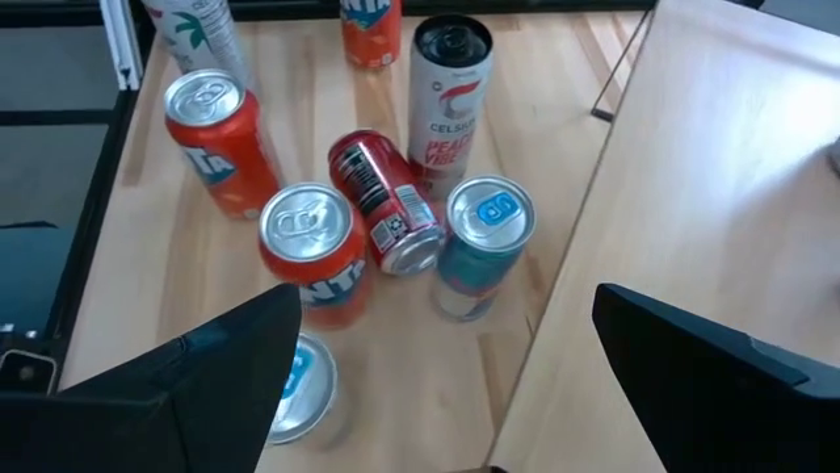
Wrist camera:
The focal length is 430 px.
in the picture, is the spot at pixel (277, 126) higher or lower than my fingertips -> Higher
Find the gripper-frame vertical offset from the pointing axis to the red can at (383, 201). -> Down by 37 millimetres
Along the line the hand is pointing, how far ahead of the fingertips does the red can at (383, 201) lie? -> Roughly 218 millimetres
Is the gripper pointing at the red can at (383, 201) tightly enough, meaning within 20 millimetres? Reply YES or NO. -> NO
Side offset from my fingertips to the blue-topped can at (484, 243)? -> Right by 27 millimetres
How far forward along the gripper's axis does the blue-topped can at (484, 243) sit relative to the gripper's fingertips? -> Roughly 126 millimetres
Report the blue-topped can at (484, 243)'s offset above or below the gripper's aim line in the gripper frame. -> Down by 34 millimetres
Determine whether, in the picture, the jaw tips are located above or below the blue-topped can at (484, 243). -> Below
